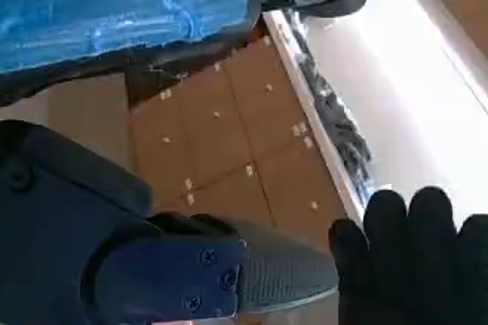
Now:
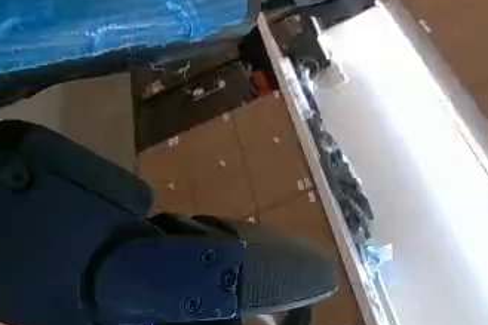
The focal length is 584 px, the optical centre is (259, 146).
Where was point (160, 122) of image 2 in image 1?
[151, 76]
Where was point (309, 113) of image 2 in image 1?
[301, 57]
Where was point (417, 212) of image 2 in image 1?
[414, 151]
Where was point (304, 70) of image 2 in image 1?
[294, 14]
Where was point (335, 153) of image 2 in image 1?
[330, 96]
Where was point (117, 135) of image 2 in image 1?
[109, 92]
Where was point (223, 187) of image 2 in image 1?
[219, 138]
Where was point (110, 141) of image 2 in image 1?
[102, 99]
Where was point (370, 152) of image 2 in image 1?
[364, 93]
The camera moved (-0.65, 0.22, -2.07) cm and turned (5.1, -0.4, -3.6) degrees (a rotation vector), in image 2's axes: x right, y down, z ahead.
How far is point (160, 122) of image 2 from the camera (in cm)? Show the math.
In image 1: (151, 76)
Lens distortion: small
Corrected for the turn = (151, 76) rotated by (-5.1, 0.4, 3.6) degrees = (159, 122)
Shift in x = 159 − 160 = -1 px, too small to triangulate
Estimated depth ≈ 312.2 cm
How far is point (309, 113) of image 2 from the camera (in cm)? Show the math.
In image 1: (301, 57)
Lens distortion: small
Corrected for the turn = (301, 57) rotated by (-5.1, 0.4, 3.6) degrees = (309, 112)
Shift in y = 112 − 113 = -1 px, too small to triangulate
Estimated depth ≈ 294.4 cm
